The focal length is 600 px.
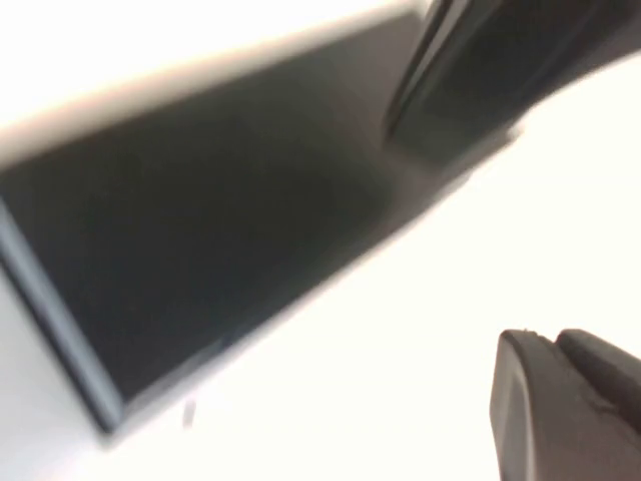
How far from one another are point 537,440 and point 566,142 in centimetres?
29.4

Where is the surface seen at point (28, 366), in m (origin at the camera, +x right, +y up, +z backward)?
(-0.096, -0.039, -0.204)

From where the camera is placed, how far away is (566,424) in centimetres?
7.6

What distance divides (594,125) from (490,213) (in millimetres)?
107

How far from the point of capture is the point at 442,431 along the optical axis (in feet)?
0.77

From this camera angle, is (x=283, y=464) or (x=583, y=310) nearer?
(x=283, y=464)

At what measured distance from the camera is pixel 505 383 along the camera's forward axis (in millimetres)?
102

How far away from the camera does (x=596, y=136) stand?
0.34 metres

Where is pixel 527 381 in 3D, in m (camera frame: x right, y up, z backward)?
(0.031, -0.019, -0.089)

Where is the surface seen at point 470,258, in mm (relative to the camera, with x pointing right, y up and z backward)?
(70, -4, -276)

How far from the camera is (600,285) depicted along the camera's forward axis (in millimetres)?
299

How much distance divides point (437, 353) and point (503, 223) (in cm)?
8.1

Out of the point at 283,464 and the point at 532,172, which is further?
the point at 532,172

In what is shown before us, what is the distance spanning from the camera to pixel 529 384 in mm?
88

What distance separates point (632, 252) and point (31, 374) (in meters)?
0.29

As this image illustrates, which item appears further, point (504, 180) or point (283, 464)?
point (504, 180)

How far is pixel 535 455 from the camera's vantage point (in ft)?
0.22

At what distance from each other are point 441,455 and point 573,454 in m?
0.17

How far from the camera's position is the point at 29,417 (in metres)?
0.20

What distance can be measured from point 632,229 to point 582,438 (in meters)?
0.29

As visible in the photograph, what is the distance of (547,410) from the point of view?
0.08 metres
